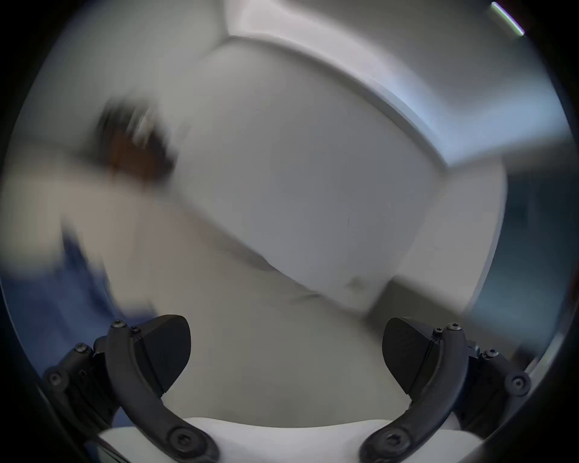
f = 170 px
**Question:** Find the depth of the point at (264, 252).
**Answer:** Somewhere near 139.0 cm.

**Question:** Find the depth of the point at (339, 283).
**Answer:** Somewhere near 138.7 cm.

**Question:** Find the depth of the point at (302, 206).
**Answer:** Somewhere near 136.8 cm.

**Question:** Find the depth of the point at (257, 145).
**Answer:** Somewhere near 134.7 cm.

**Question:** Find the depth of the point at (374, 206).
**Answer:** Somewhere near 135.7 cm.

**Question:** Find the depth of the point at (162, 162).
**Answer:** Somewhere near 114.6 cm.

